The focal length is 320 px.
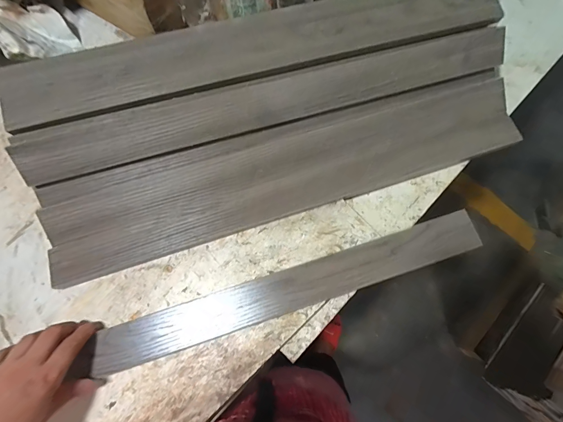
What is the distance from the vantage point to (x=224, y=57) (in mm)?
415

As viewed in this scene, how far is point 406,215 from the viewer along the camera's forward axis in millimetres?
444

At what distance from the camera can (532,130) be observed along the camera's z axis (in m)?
1.460

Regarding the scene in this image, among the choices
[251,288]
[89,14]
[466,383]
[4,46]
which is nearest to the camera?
[251,288]

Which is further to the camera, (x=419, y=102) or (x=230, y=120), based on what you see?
(x=419, y=102)

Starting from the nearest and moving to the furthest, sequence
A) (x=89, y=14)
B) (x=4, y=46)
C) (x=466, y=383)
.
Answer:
(x=4, y=46) < (x=89, y=14) < (x=466, y=383)

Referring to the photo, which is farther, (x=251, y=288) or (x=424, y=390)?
(x=424, y=390)

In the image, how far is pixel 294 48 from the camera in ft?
1.335

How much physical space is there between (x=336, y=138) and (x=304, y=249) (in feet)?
0.512

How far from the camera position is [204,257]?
1.376 feet

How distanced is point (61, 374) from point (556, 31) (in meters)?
0.863

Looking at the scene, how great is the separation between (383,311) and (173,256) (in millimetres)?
1071

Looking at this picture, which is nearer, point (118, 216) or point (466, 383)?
point (118, 216)

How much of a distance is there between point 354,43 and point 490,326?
1180 mm

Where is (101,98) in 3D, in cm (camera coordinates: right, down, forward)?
(-21.5, -13.4, 38.9)

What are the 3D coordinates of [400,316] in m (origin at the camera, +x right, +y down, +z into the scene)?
(0.482, 0.423, 1.257)

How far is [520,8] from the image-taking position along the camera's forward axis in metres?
0.544

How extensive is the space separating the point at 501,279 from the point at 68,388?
1541 millimetres

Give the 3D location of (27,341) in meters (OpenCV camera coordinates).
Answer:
(-0.265, 0.137, 0.344)

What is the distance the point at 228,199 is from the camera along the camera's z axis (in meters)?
0.423

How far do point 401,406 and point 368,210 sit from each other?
3.608 ft

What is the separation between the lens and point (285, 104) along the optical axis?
1.351ft

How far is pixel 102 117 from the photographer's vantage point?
39.2 cm
